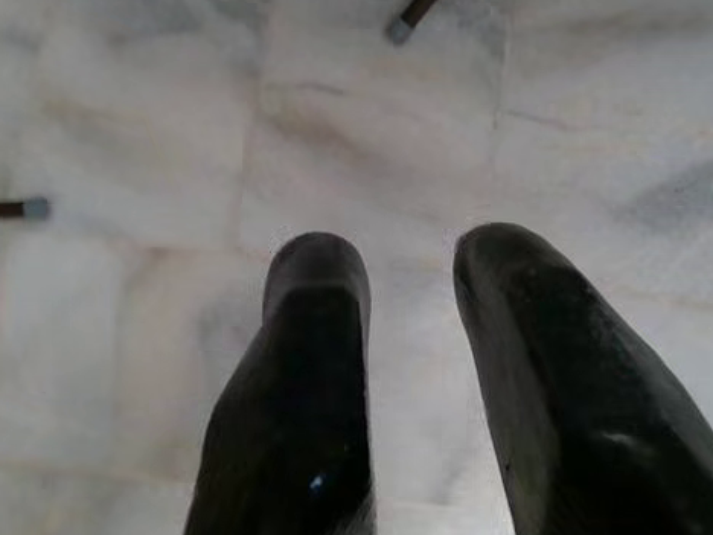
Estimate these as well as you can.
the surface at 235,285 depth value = 68.5 cm
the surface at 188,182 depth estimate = 71.1 cm
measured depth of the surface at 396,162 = 70.8 cm
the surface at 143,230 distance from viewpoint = 70.1 cm
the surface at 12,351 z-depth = 67.8 cm
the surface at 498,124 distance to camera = 71.5 cm
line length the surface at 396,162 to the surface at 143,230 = 30.3 cm
